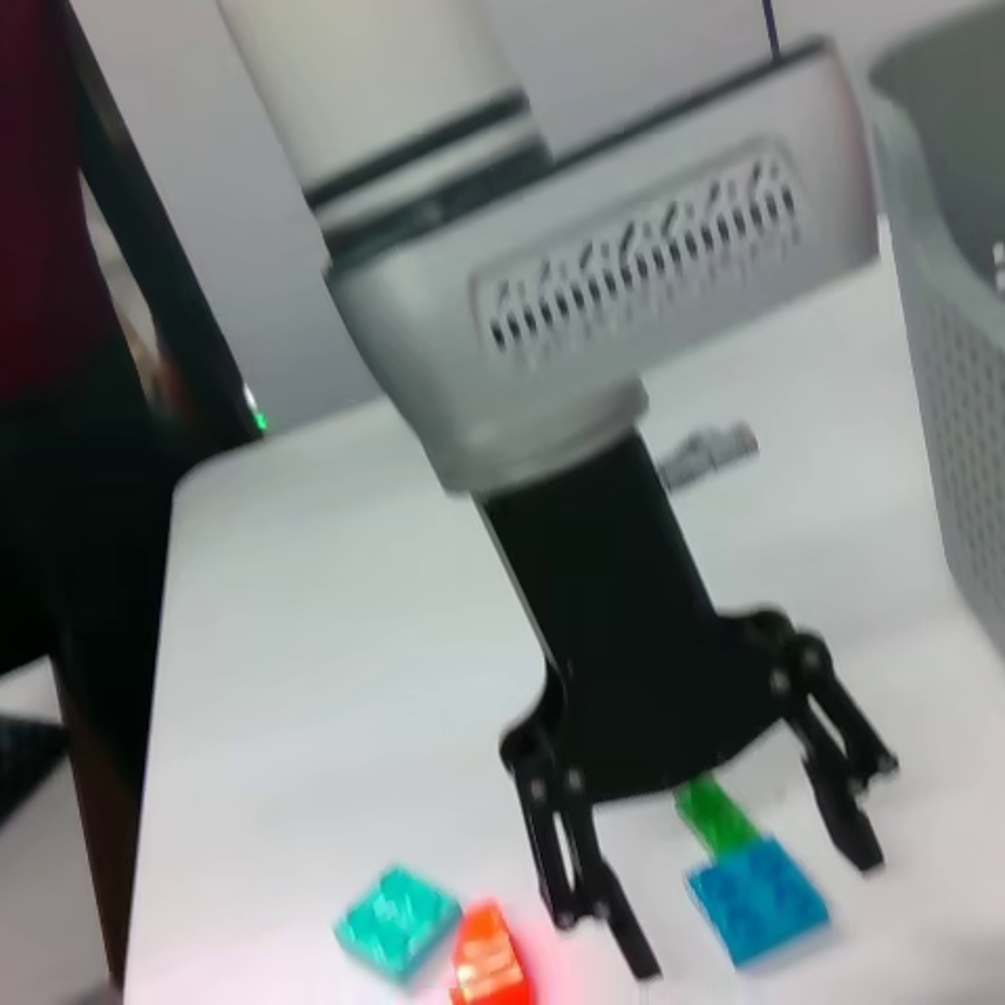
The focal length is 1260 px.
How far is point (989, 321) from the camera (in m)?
0.314
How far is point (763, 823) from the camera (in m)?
0.403
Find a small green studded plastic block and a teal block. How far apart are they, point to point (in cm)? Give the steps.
Small green studded plastic block: pixel (403, 920), depth ≈ 40.4 cm
Teal block: pixel (754, 895), depth ≈ 37.2 cm
Difference across the image ≈ 10.5 cm
Depth difference = 40.4 - 37.2 = 3.2 cm
Straight-line distance = sqrt(difference across the image^2 + depth difference^2) = sqrt(10.5^2 + 3.2^2) = 11.0 cm
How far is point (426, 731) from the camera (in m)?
0.490
